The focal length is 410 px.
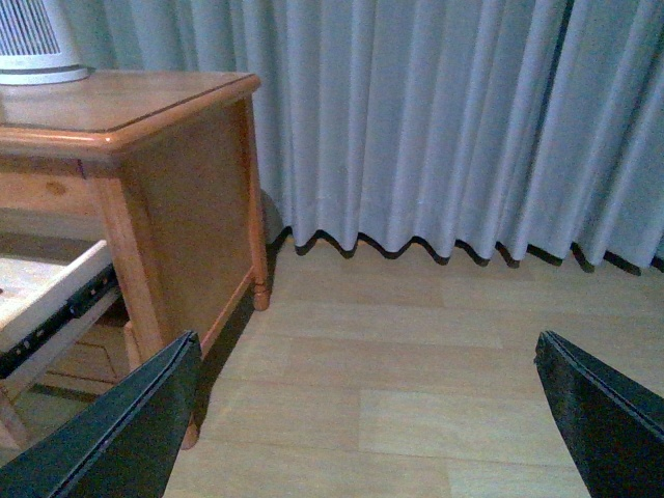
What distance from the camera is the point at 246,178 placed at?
0.757 metres

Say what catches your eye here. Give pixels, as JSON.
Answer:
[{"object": "nightstand", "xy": [188, 176]}]

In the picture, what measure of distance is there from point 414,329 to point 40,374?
0.681 meters

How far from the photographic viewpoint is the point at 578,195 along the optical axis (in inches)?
38.77

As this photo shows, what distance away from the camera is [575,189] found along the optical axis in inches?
38.76

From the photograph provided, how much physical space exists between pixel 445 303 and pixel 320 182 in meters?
0.427

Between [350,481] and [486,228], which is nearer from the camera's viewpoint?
[350,481]

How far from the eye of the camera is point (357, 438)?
0.671 metres

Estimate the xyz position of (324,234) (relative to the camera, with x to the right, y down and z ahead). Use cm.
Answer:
(-2.5, -5.7, 125.1)

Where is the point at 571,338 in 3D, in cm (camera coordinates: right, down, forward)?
(52.0, 18.5, 89.2)

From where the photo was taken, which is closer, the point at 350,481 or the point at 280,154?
the point at 350,481

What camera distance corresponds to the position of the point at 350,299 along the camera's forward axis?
992 millimetres

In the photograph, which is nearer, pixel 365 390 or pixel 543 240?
pixel 365 390

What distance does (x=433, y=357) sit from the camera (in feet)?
2.736

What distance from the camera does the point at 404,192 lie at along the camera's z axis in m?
1.019

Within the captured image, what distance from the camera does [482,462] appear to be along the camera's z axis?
2.114 feet

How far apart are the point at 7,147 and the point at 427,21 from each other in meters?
0.751

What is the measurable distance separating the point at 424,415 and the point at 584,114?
0.746 metres
